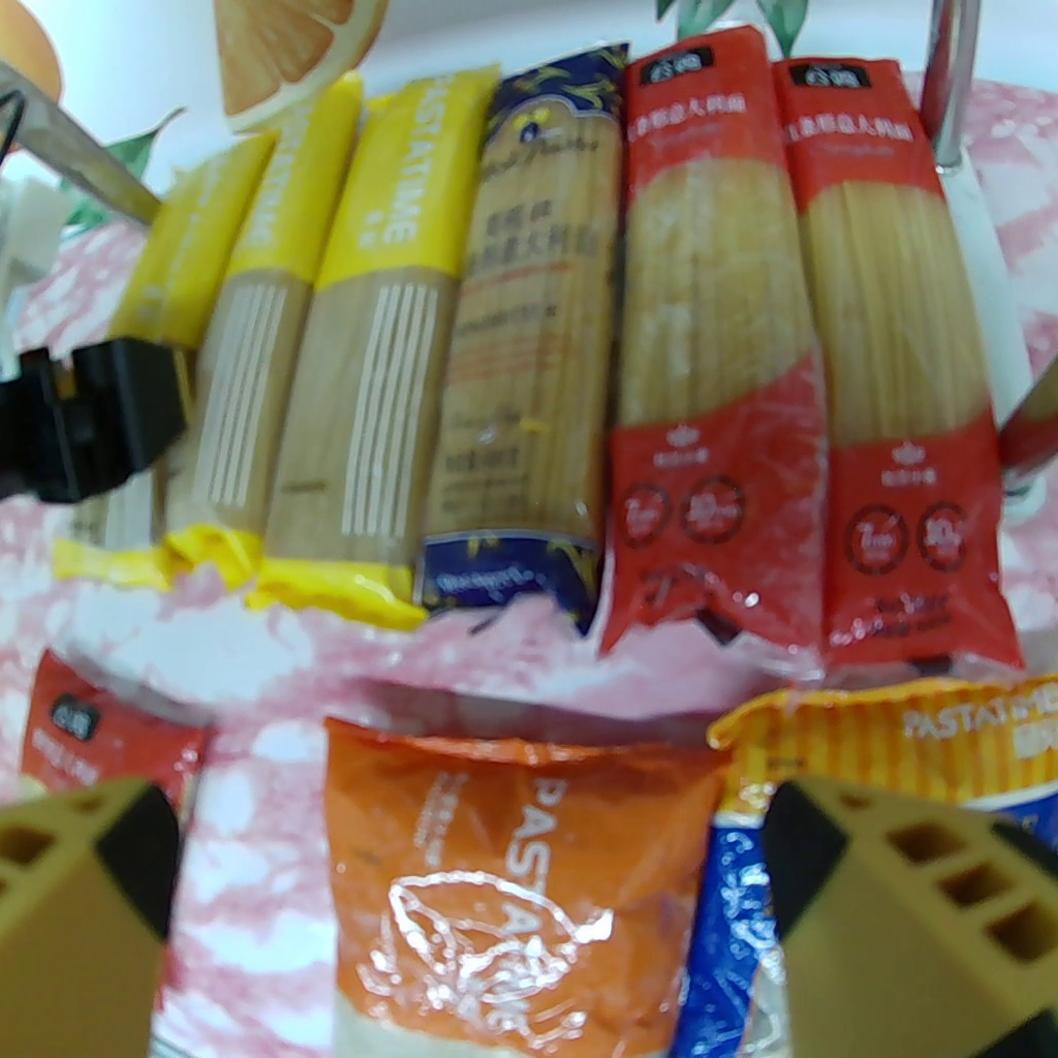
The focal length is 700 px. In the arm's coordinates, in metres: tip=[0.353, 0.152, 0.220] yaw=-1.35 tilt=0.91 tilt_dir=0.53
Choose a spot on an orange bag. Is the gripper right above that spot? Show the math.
Orange bag: at (514, 887)
Where the gripper would land: (647, 781)
Offset right in the image ≈ -0.051 m
Offset up in the image ≈ -0.042 m
Image right, in the arm's axes = (cos(yaw), sin(yaw)) = (cos(-1.35), sin(-1.35)) = (0.219, -0.976)
Image up, in the arm's axes = (-sin(yaw), cos(yaw)) = (0.976, 0.219)
Move = offset right × image right + offset up × image up = -0.051 × (0.219, -0.976) + (-0.042) × (0.976, 0.219) = (-0.052, 0.041) m
New position = tip + move = (0.353, 0.152) + (-0.052, 0.041) = (0.301, 0.193) m
Length of the move = √((-0.052)² + 0.041²) = 0.066 m
Lined up (within 0.02 m)? 0.066 ≥ 0.02, so no
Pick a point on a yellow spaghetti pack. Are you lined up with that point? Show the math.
Yellow spaghetti pack: at (987, 747)
Where the gripper would land: (647, 781)
Offset right in the image ≈ 0.143 m
Offset up in the image ≈ -0.008 m (as if seen from straight overhead; perspective puts the point's pixel above the landing spot)
Image right, in the arm's axes = (cos(yaw), sin(yaw)) = (cos(-1.35), sin(-1.35)) = (0.219, -0.976)
Image up, in the arm's axes = (-sin(yaw), cos(yaw)) = (0.976, 0.219)
Move = offset right × image right + offset up × image up = 0.143 × (0.219, -0.976) + (-0.008) × (0.976, 0.219) = (0.024, -0.141) m
New position = tip + move = (0.353, 0.152) + (0.024, -0.141) = (0.377, 0.011) m
Length of the move = √(0.024² + (-0.141)²) = 0.143 m
Lined up (within 0.02 m)? 0.143 ≥ 0.02, so no
